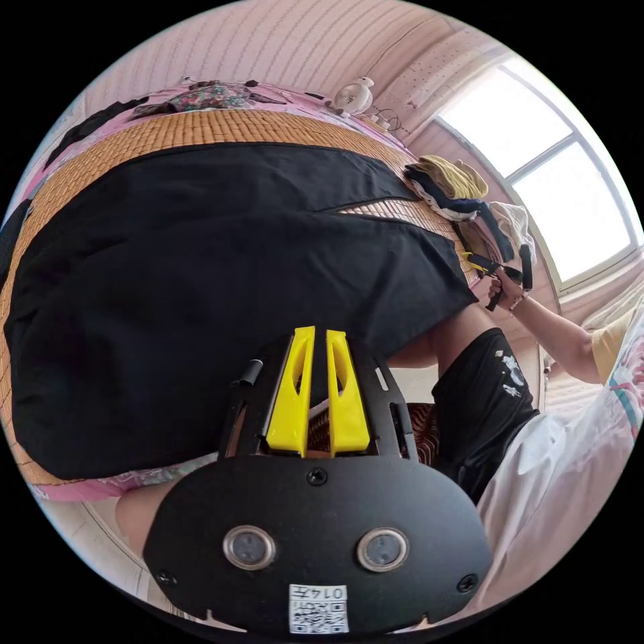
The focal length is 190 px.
Tell me if pixel <263, 288> is beyond 30 cm from the camera.
a) Yes
b) No
b
Is pixel <374, 255> further away from the camera than pixel <398, 198>?
a) Yes
b) No
b
How far apart are pixel <358, 452> and pixel <263, 288> in real space, point to point?
a) 30.3 cm
b) 16.7 cm
c) 55.0 cm
b
Along the optical axis, what's the offset from pixel <358, 452> to pixel <294, 270>?
a) 91.8 cm
b) 27.0 cm
c) 49.8 cm
d) 14.7 cm
d
Is pixel <482, 235> less than 110 cm from the camera?
a) No
b) Yes
b
How far away from the viewer does pixel <364, 402> sit?
a) 3.8 cm
b) 15.1 cm
c) 30.0 cm
d) 7.6 cm
d
Next, the distance between pixel <364, 402> and pixel <294, 270>.
a) 56.6 cm
b) 17.1 cm
c) 103.0 cm
d) 31.1 cm
b
How far from pixel <374, 255> is pixel <398, 198>?
a) 57.0 cm
b) 32.4 cm
b
